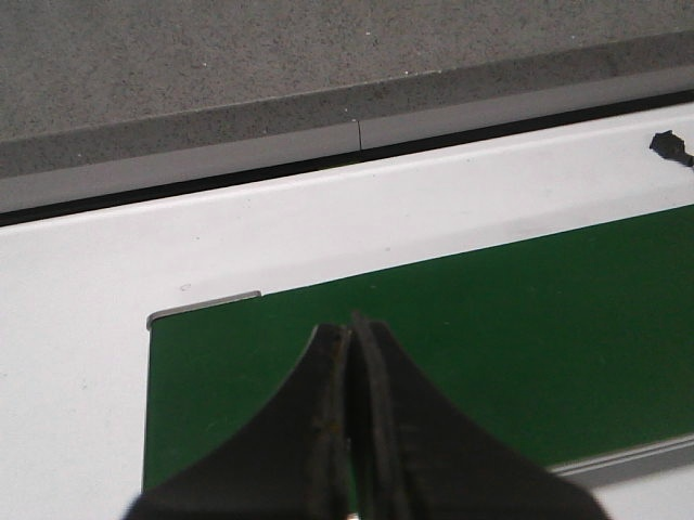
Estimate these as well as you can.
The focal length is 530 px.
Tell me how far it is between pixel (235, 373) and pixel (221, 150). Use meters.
~0.247 meters

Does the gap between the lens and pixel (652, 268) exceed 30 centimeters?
yep

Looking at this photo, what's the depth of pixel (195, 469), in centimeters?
~6.4 centimeters

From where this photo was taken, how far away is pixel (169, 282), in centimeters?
~46.6 centimeters

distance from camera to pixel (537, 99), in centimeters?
~51.9 centimeters

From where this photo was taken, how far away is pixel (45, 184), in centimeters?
~51.0 centimeters

